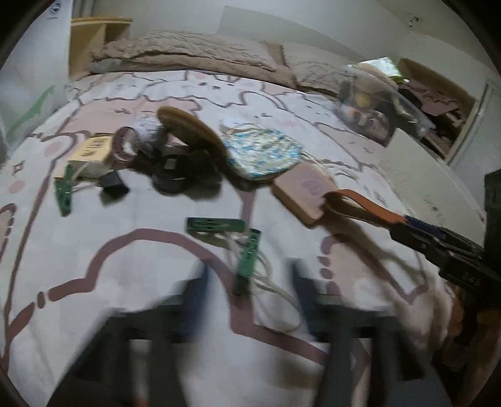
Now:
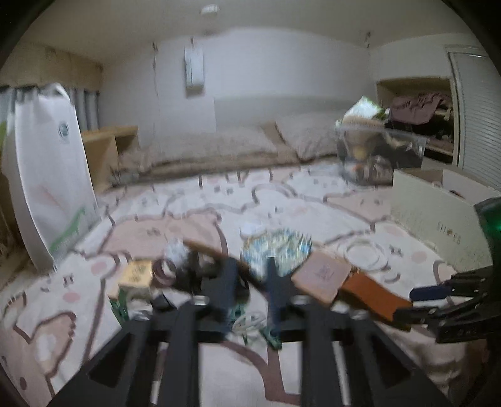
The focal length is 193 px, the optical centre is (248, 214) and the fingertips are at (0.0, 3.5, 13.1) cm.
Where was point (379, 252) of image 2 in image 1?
[365, 191]
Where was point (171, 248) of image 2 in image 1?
[139, 123]
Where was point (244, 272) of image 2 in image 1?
[220, 158]
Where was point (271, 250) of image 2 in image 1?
[255, 146]
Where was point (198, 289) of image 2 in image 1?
[160, 168]
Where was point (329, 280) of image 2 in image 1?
[316, 195]
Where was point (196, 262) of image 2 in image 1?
[164, 141]
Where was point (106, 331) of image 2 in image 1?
[43, 221]
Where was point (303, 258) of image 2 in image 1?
[290, 163]
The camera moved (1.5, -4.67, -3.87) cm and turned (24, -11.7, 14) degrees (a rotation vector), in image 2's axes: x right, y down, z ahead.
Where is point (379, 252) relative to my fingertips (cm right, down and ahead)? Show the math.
Same point in image 1: (365, 191)
Lens distortion: too large to triangulate
Depth ~ 26.7 cm
Right of the camera ~ 22.1 cm
Down from the camera ~ 6.3 cm
Offset = (right, down, depth) - fingertips = (22.1, 6.3, 26.7) - (0.0, 3.5, 13.1) = (22.1, 2.8, 13.6) cm
Between the fingers? no
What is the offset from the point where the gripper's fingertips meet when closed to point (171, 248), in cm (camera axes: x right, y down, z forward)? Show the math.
Same point in image 1: (139, 123)
Lens distortion: too large to triangulate
Depth ~ 29.5 cm
Right of the camera ~ -12.6 cm
Down from the camera ~ 5.5 cm
Offset = (right, down, depth) - fingertips = (-12.6, 5.5, 29.5) - (0.0, 3.5, 13.1) = (-12.6, 2.0, 16.4) cm
Between the fingers? no
